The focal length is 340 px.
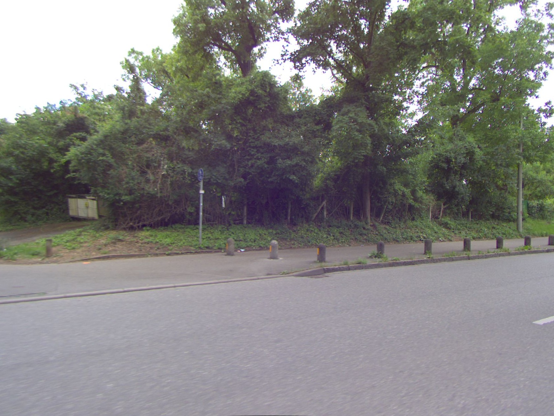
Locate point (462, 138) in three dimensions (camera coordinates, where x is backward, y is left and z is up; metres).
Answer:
(-22.30, -12.02, 4.34)

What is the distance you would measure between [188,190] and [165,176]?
1.09m

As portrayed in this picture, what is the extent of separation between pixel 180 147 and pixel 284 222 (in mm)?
5535

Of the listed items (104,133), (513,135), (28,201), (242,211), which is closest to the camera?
(104,133)

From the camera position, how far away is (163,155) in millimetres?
12629

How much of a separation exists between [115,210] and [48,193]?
6042 mm

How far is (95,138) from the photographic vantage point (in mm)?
12404

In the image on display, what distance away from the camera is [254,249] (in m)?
12.0

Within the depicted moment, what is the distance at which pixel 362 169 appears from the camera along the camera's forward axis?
17.4 metres

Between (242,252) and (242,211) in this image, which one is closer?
(242,252)

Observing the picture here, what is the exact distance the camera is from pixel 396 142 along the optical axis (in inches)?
650

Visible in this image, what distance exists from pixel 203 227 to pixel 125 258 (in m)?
3.96

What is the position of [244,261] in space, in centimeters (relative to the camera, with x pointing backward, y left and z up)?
(-965, 91, -145)

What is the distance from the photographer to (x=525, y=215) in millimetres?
26646

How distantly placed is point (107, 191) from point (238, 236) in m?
5.11

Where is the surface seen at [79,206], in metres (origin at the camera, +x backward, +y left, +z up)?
(-16.04, 9.39, 0.05)

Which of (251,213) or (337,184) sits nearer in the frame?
(251,213)

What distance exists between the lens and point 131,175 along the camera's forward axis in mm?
12596

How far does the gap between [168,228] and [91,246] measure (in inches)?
110

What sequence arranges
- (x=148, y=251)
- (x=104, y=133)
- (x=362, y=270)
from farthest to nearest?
(x=104, y=133) > (x=148, y=251) > (x=362, y=270)

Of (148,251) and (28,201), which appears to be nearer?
(148,251)

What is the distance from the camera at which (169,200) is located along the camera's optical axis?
12.8 meters

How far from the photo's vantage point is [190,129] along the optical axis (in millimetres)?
13898
